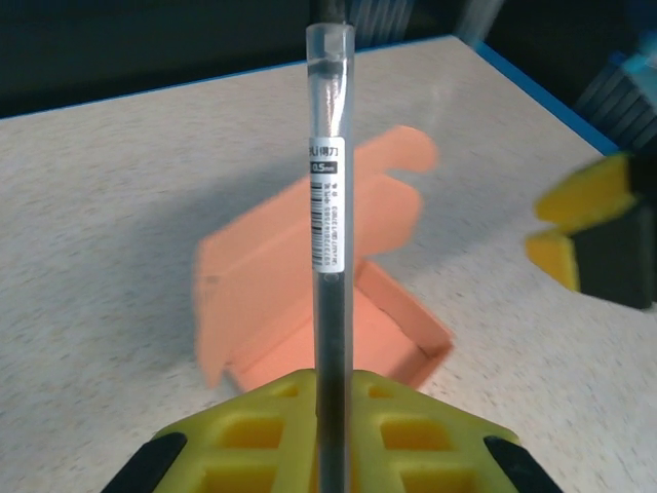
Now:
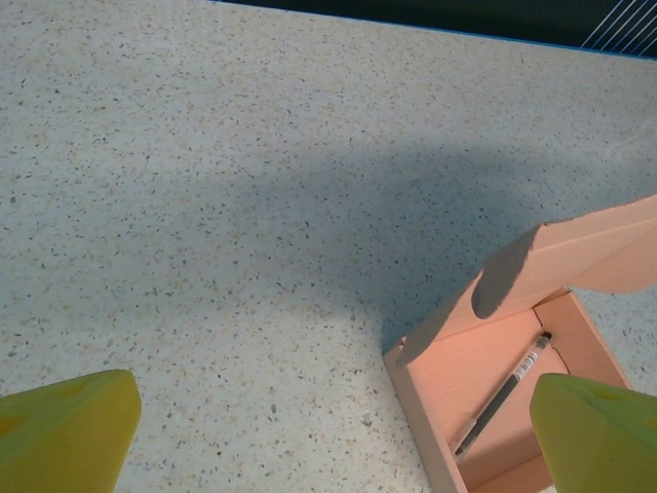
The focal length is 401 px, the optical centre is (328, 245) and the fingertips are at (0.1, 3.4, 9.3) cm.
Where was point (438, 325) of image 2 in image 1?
[226, 345]
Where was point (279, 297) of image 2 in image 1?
[117, 370]
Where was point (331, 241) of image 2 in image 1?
[156, 300]
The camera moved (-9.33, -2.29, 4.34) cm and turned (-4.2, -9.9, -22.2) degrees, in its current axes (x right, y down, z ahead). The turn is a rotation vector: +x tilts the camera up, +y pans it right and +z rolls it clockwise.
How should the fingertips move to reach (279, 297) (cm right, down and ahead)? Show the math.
Same point in image 1: (117, 370)
Lens distortion: small
Corrected for the turn = (117, 370) rotated by (4.2, 9.9, 22.2) degrees = (177, 263)
Parallax in x = 177 − 279 = -102 px
Pixels from centre = 177 − 328 = -151 px
Depth = (focal length × move right − pixels from centre × move ahead) / parallax = (401 × (-9.33) − (-151) × 4.34) / (-102) = (-3741.33 − (-655.34)) / (-102) = -3085.99 / (-102) = 30.3 cm
Right of the camera = (x − centre x) × depth / focal length = (279 − 328) × 30.3 / 401 = -3.7 cm
Down from the camera = (y − centre y) × depth / focal length = (297 − 245) × 30.3 / 401 = 3.9 cm
From the fingertips = (right, down, depth) − fingertips = (-3.7, 3.9, 30.3) − (0.1, 3.4, 9.3) = (-3.8, 0.5, 21.0) cm
Is that point where the fingertips would close? no
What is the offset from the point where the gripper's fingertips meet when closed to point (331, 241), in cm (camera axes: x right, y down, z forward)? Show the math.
Same point in image 1: (156, 300)
Lens distortion: small
Corrected for the turn = (156, 300) rotated by (4.2, 9.9, 22.2) degrees = (230, 217)
Parallax in x = 230 − 331 = -101 px
Pixels from centre = 230 − 328 = -98 px
Depth = (focal length × move right − pixels from centre × move ahead) / parallax = (401 × (-9.33) − (-98) × 4.34) / (-101) = (-3741.33 − (-425.32)) / (-101) = -3316.01 / (-101) = 32.8 cm
Right of the camera = (x − centre x) × depth / focal length = (331 − 328) × 32.8 / 401 = 0.2 cm
Down from the camera = (y − centre y) × depth / focal length = (241 − 245) × 32.8 / 401 = -0.3 cm
From the fingertips = (right, down, depth) − fingertips = (0.2, -0.3, 32.8) − (0.1, 3.4, 9.3) = (0.1, -3.7, 23.5) cm
Is that point where the fingertips would close? no
